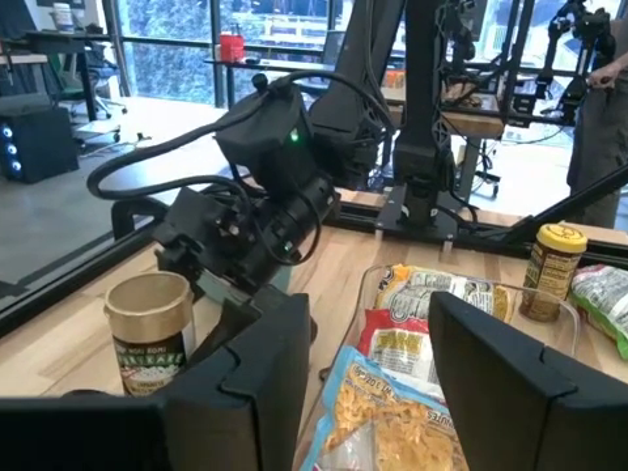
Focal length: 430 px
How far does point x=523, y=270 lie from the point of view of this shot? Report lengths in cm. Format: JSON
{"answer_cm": 58.9}
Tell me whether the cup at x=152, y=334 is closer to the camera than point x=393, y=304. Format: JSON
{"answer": true}
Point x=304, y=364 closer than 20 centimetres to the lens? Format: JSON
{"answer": true}
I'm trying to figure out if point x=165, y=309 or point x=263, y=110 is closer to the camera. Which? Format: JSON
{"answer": "point x=165, y=309"}
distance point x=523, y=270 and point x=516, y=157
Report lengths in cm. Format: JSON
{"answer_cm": 394.6}
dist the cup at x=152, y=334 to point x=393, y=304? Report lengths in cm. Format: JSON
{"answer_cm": 18.2}
